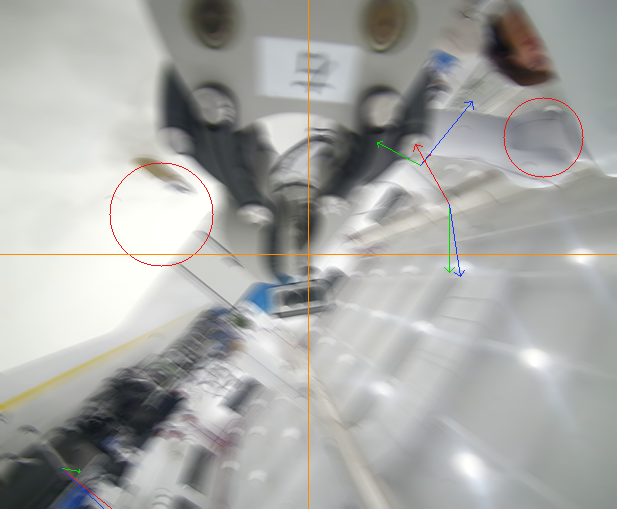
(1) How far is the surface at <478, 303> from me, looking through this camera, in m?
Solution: approximately 3.39 m
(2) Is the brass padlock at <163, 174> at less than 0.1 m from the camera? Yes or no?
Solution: no
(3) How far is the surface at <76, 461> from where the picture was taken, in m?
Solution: approximately 2.42 m
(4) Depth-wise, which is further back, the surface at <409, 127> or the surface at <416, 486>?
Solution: the surface at <416, 486>
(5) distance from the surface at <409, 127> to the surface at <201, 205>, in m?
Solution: approximately 0.52 m
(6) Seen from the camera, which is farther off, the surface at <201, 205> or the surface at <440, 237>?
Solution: the surface at <440, 237>
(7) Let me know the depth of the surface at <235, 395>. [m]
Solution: approximately 6.19 m
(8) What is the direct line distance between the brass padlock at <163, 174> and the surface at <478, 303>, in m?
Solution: approximately 4.26 m
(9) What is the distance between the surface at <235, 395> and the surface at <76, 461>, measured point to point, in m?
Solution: approximately 4.06 m
